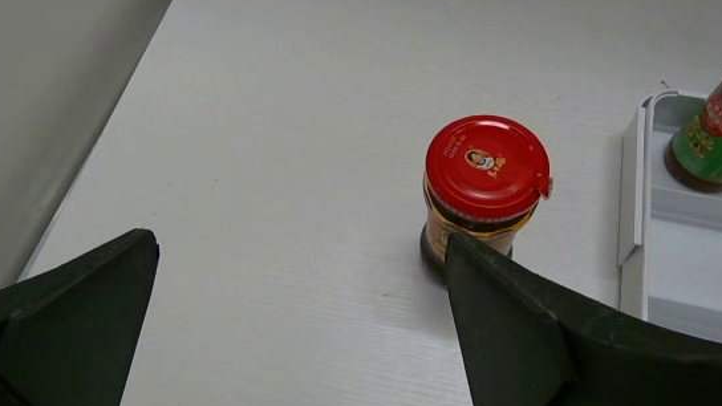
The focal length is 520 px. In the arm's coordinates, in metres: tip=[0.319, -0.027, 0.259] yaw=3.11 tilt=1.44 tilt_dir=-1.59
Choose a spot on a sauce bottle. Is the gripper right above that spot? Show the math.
Sauce bottle: pixel (708, 153)
Going straight down, the gripper lands at: (348, 397)
Gap right in the picture ≈ 0.258 m
Gap up in the picture ≈ 0.144 m
Picture right, in the arm's axes = (cos(yaw), sin(yaw)) = (cos(3.11), sin(3.11)) = (-1.000, 0.032)
Picture up, in the arm's axes = (-sin(yaw), cos(yaw)) = (-0.032, -1.000)
Move = gap right × picture right + gap up × picture up = 0.258 × (-1.000, 0.032) + 0.144 × (-0.032, -1.000) = (-0.263, -0.136) m
New position = tip + move = (0.319, -0.027) + (-0.263, -0.136) = (0.056, -0.163) m
Length of the move = √((-0.263)² + (-0.136)²) = 0.296 m
Lined up (within 0.02 m)? 0.296 ≥ 0.02, so no
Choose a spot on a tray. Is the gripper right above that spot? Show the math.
Tray: pixel (685, 239)
Going straight down, the gripper lands at: (348, 397)
Gap right in the picture ≈ 0.248 m
Gap up in the picture ≈ 0.100 m
Picture right, in the arm's axes = (cos(yaw), sin(yaw)) = (cos(3.11), sin(3.11)) = (-1.000, 0.032)
Picture up, in the arm's axes = (-sin(yaw), cos(yaw)) = (-0.032, -1.000)
Move = gap right × picture right + gap up × picture up = 0.248 × (-1.000, 0.032) + 0.100 × (-0.032, -1.000) = (-0.251, -0.092) m
New position = tip + move = (0.319, -0.027) + (-0.251, -0.092) = (0.068, -0.119) m
Length of the move = √((-0.251)² + (-0.092)²) = 0.267 m
Lined up (within 0.02 m)? 0.267 ≥ 0.02, so no
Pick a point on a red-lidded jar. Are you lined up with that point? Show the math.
Red-lidded jar: pixel (487, 178)
Going straight down, the gripper lands at: (348, 397)
Gap right in the picture ≈ 0.085 m
Gap up in the picture ≈ 0.087 m
Picture right, in the arm's axes = (cos(yaw), sin(yaw)) = (cos(3.11), sin(3.11)) = (-1.000, 0.032)
Picture up, in the arm's axes = (-sin(yaw), cos(yaw)) = (-0.032, -1.000)
Move = gap right × picture right + gap up × picture up = 0.085 × (-1.000, 0.032) + 0.087 × (-0.032, -1.000) = (-0.088, -0.084) m
New position = tip + move = (0.319, -0.027) + (-0.088, -0.084) = (0.231, -0.111) m
Length of the move = √((-0.088)² + (-0.084)²) = 0.122 m
Lined up (within 0.02 m)? 0.122 ≥ 0.02, so no
